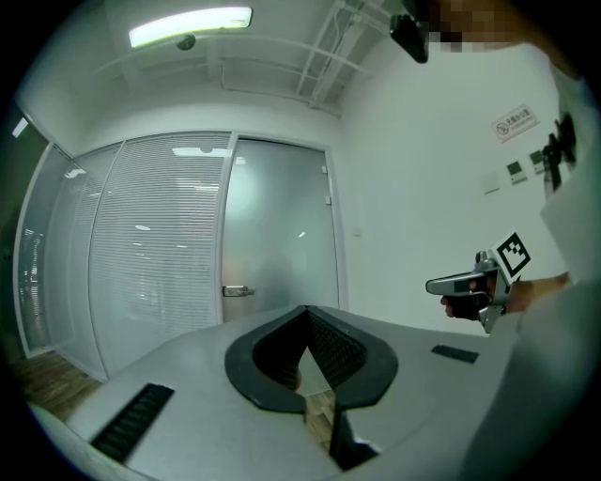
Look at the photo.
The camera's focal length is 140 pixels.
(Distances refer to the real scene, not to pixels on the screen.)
[INFO] Euclidean distance the point at (374, 214) to the point at (171, 209): 1.516 m.
[INFO] depth margin the point at (374, 214) over the point at (208, 220): 0.211 m.
[INFO] the point at (357, 206) range from camera: 1.226 m.
[INFO] the point at (176, 264) depth from viewpoint: 0.736 m.
[INFO] camera-to-point at (275, 190) distance: 1.075 m.
[INFO] point-to-point distance the point at (208, 220)–the point at (275, 190): 0.541 m.
